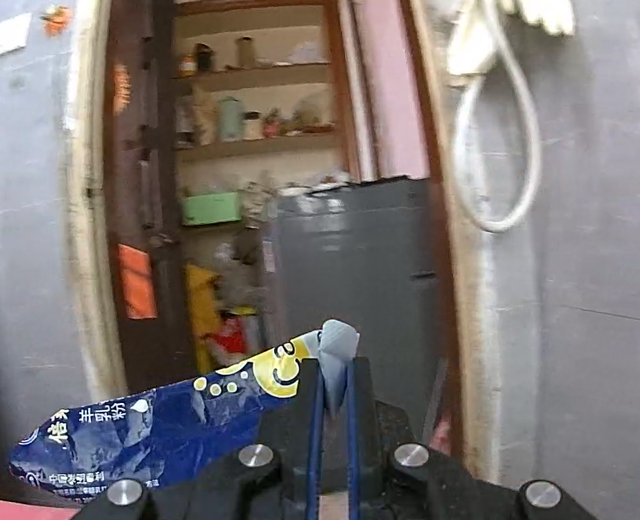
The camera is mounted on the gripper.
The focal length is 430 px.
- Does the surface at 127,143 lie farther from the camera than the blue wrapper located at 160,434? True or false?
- True.
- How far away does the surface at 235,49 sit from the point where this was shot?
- 197.6 centimeters.
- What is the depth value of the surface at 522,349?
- 75.0 centimeters.
